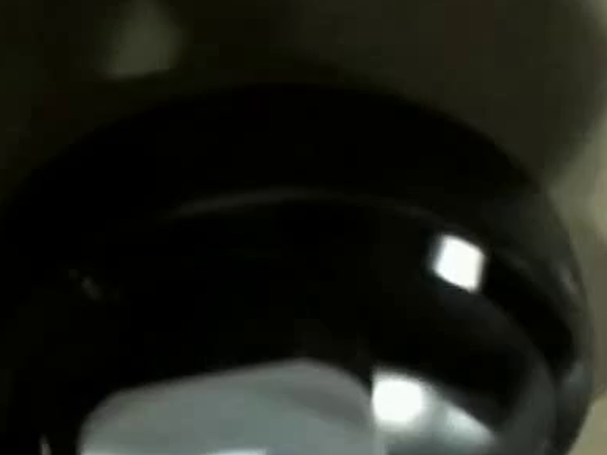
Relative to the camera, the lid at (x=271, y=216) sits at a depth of 14.2 centimetres.
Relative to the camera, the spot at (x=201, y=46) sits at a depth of 15.0 centimetres.
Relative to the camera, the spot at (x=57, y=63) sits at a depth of 15.0 centimetres.
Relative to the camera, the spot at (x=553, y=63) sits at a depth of 15.7 centimetres.
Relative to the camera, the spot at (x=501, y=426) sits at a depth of 15.8 centimetres.
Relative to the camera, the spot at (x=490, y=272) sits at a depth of 14.9 centimetres.
